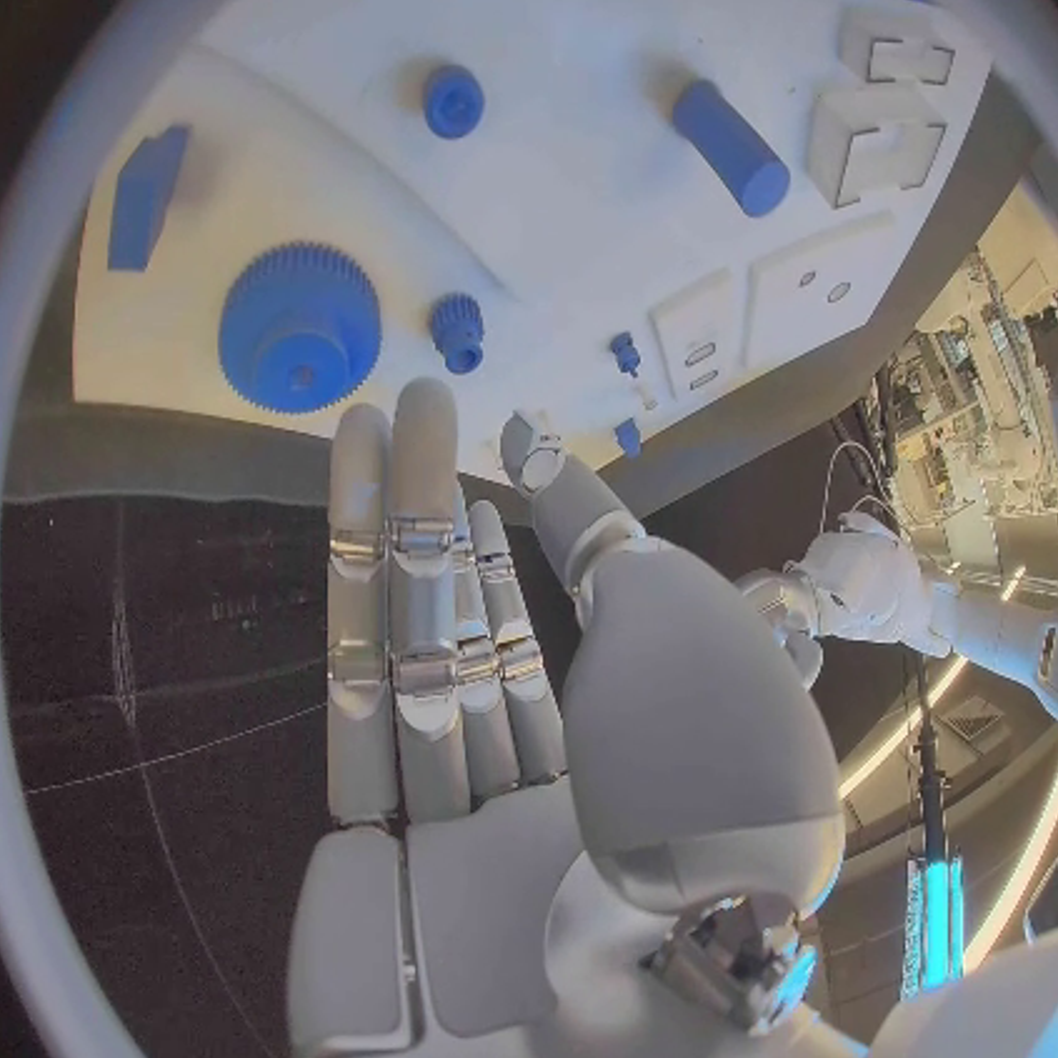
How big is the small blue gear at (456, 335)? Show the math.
Actual span ≈ 2.8 cm
Opposite edges: (456, 293), (456, 373)
Span in the image = 373 - 293 = 80 px
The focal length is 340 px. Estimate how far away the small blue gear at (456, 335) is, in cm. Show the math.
Depth = focal length × actual span / span in the image = 340 × 2.8 / 80 = 11.9 cm
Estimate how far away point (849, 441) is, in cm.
58.8
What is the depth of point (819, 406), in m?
0.45
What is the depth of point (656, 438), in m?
0.35
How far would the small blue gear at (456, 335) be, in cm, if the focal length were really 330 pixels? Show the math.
Depth = focal length × actual span / span in the image = 330 × 2.8 / 80 = 11.5 cm
